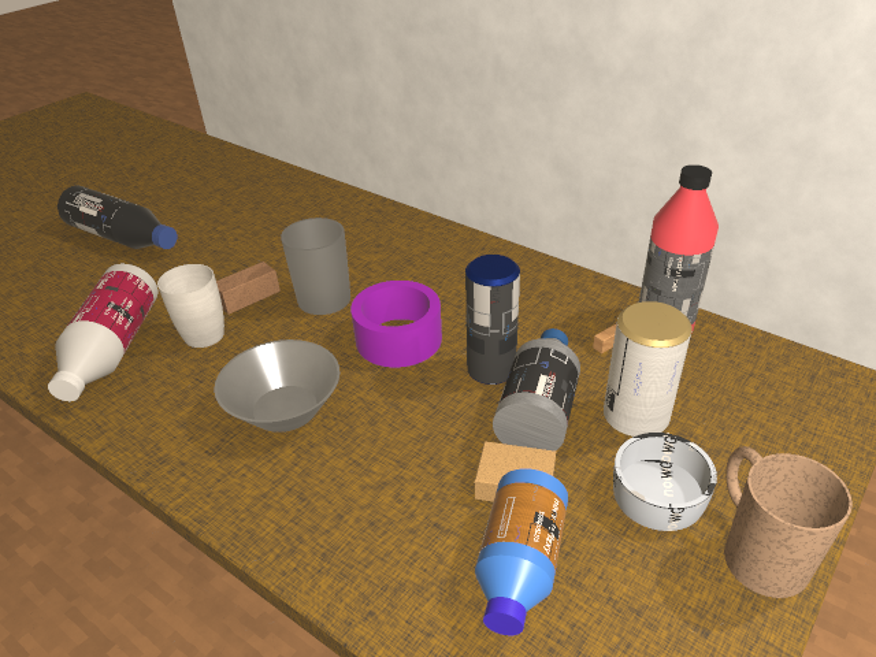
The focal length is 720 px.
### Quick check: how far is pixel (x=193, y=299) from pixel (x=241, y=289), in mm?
around 96mm

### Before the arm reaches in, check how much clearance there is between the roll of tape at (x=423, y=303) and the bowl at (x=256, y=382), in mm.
around 47mm

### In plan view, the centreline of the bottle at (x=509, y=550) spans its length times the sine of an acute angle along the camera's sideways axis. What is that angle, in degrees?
around 17°

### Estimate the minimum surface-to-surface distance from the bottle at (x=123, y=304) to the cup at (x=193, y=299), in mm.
around 38mm

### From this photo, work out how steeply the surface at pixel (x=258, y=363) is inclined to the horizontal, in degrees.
around 57°

